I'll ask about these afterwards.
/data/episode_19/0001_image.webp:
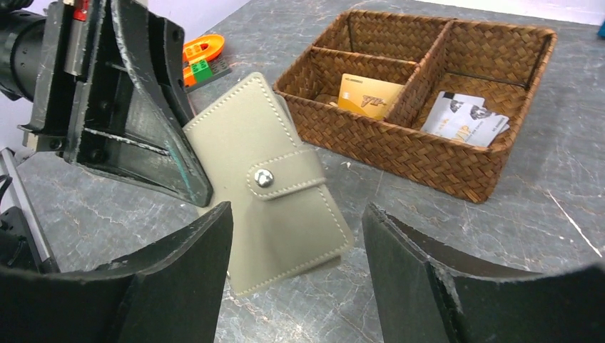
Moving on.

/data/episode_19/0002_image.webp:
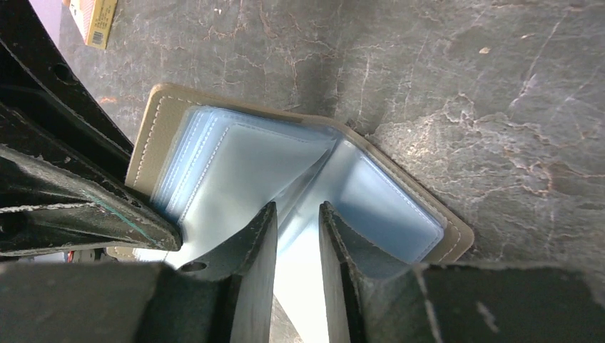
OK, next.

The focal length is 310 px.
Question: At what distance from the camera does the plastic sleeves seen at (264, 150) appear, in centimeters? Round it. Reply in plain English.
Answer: About 13 centimetres.

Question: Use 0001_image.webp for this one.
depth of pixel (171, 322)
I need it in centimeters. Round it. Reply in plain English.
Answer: 8 centimetres.

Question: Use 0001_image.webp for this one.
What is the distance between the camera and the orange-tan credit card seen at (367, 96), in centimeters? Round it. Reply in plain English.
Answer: 39 centimetres, roughly.

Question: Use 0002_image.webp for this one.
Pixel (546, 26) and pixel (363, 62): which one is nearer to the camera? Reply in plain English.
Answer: Pixel (546, 26) is closer.

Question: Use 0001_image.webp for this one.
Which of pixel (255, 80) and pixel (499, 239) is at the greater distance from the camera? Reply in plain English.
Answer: Pixel (499, 239) is deeper.

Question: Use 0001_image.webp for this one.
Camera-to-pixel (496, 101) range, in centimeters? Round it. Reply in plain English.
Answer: 38 centimetres.

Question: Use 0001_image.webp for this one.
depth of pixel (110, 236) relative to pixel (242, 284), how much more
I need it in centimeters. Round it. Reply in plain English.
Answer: The gap is 23 centimetres.

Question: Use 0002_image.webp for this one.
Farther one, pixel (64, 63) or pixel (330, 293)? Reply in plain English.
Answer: Probably pixel (64, 63).

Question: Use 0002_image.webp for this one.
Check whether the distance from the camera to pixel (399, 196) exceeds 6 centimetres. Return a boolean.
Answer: true

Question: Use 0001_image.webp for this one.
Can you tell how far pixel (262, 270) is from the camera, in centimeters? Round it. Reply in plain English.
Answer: About 17 centimetres.

